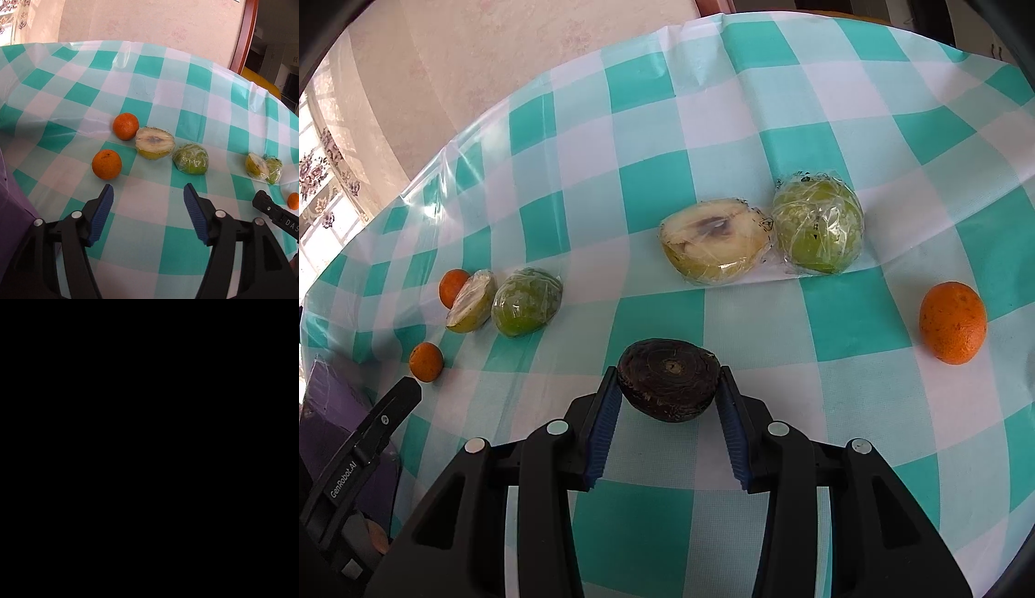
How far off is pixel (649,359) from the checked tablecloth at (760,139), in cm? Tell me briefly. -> A string stretched from the checked tablecloth at (760,139) to pixel (649,359) would measure 17.0 cm.
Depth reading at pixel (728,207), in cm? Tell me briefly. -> From where the picture was taken, pixel (728,207) is about 16.3 cm away.
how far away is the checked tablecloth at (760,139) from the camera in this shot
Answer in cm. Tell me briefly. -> From the lens, the checked tablecloth at (760,139) is about 17.1 cm away.
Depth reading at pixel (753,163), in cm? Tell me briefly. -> Measured from the camera, pixel (753,163) is 17.7 cm away.
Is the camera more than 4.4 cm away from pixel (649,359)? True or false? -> true
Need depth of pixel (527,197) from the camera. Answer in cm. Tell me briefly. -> The camera is separated from pixel (527,197) by 23.4 cm.
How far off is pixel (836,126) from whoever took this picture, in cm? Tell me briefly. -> Seen from the camera, pixel (836,126) lies at a depth of 14.7 cm.
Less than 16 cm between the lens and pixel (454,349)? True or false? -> false
